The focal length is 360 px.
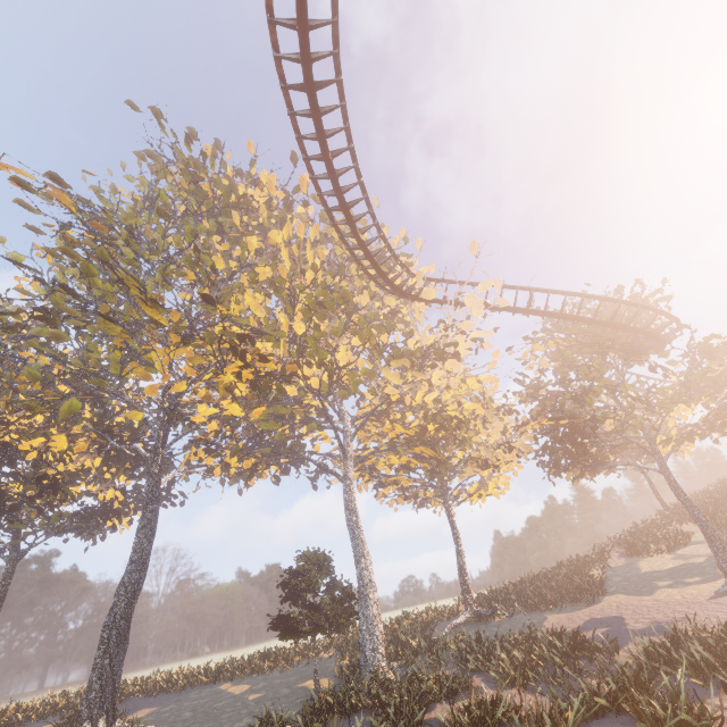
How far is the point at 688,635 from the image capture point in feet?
48.4

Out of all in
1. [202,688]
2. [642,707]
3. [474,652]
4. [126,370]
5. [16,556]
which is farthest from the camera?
[16,556]

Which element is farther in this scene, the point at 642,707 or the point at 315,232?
the point at 315,232

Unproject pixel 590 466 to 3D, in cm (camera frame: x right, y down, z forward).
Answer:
(1552, 704, 2489)

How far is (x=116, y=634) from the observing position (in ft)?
60.8

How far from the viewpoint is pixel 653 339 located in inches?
832

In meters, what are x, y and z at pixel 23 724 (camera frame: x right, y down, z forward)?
(-19.98, 21.18, 21.34)

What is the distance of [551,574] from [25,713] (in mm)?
37318

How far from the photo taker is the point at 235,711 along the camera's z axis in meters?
18.3

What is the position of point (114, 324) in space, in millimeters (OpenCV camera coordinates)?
(-13290, -2089, 19375)

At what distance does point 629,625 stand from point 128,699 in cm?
2996

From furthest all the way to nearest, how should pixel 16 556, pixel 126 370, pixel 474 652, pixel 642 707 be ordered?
pixel 16 556 > pixel 126 370 > pixel 474 652 > pixel 642 707

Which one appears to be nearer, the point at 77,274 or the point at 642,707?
the point at 642,707

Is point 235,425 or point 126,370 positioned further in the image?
point 235,425

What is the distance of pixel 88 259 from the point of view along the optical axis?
17609 mm

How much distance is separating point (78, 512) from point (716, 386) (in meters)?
46.6

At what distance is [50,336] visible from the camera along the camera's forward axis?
62.3ft

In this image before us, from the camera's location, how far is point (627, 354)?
24.7 m

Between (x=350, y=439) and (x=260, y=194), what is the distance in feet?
83.9

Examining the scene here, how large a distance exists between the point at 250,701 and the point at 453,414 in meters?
21.1

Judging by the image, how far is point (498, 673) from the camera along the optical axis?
15625 millimetres

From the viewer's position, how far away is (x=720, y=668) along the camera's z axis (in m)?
10.7

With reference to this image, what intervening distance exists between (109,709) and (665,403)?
1323 inches
